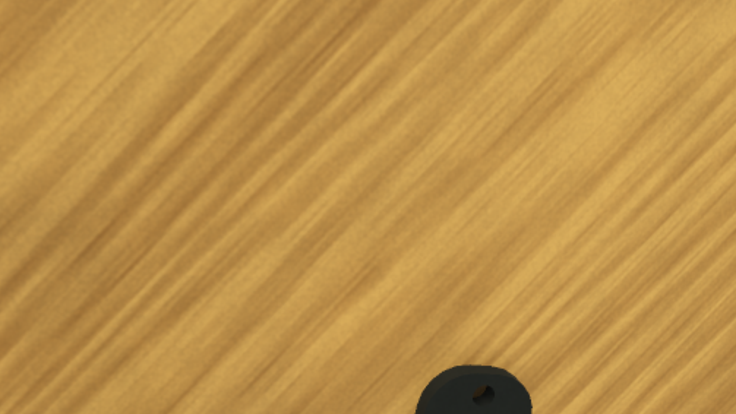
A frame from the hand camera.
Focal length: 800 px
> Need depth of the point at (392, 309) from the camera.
13.1 centimeters
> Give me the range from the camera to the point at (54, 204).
11.3 centimeters
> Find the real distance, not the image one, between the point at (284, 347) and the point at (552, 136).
5.5 centimeters
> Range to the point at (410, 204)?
12.7 centimeters
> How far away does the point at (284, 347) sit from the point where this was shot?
12.7 centimeters
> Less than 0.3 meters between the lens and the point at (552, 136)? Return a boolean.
true
